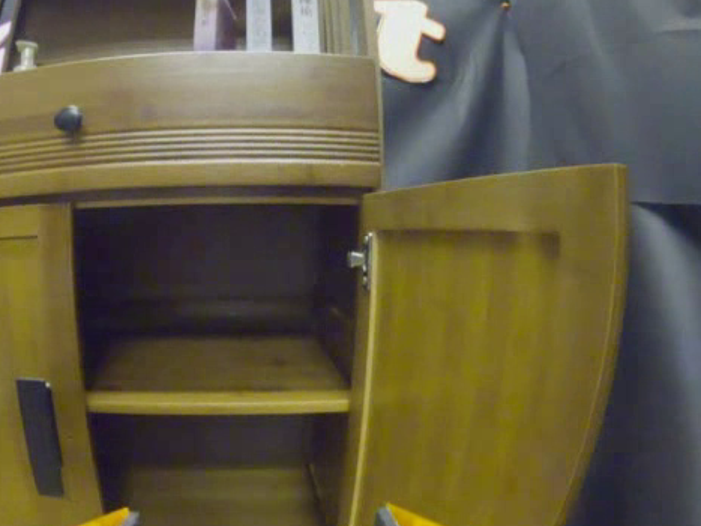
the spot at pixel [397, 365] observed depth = 0.383 m
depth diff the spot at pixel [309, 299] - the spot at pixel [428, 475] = 0.491 m
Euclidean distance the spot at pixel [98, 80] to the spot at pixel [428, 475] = 0.486 m
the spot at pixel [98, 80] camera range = 0.386 m
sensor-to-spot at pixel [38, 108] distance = 0.371 m
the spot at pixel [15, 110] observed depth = 0.365 m
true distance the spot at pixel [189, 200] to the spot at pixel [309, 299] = 0.426 m
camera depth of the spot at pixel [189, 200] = 0.411 m
